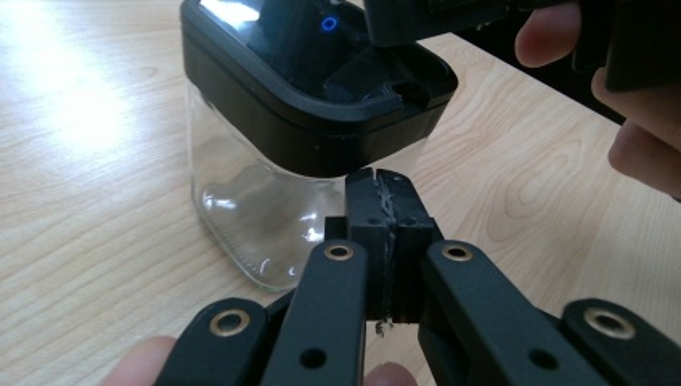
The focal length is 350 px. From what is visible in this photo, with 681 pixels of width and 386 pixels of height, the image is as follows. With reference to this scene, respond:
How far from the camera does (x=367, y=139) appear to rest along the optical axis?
0.299 feet

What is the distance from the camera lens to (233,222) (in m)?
0.15

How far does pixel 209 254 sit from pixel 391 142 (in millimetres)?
91

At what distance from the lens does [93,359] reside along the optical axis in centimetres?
10.8

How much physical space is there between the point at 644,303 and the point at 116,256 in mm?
265

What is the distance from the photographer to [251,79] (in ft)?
0.28

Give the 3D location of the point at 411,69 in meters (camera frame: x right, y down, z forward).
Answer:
(0.024, -0.042, 0.119)

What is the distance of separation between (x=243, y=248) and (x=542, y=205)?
0.651 ft

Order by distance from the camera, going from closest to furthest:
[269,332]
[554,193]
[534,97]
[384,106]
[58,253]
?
[269,332] → [384,106] → [58,253] → [554,193] → [534,97]

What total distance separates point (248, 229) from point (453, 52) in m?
0.36

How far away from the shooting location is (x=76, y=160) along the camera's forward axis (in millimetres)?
160

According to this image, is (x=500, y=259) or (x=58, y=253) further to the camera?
(x=500, y=259)

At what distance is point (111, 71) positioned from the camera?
0.21m

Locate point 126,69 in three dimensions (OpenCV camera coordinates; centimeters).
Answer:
(-13.5, -7.8, 21.8)

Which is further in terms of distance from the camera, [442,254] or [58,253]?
[58,253]

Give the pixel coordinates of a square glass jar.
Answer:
[241,200]

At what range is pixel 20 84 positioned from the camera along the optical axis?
0.18 m

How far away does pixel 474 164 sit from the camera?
248 millimetres
